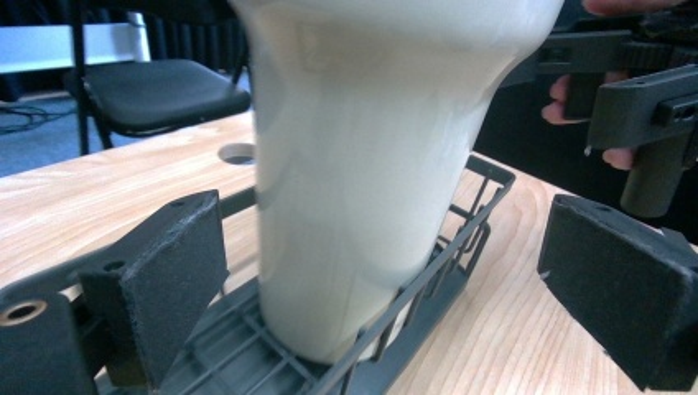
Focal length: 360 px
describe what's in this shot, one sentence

A large off-white cup-like container stands in a dark grey wire-style rack on a light wood table, with dark gripper jaws on both sides, a hand holding some black hardware at the upper right and a black chair behind.

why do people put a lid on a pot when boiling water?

The lid traps heat and steam, so the water boils faster and uses less energy.

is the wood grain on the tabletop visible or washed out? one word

Visible

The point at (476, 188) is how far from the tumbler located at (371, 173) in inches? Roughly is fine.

The segment joining the tumbler located at (371, 173) and the point at (476, 188) has a length of 13 inches.

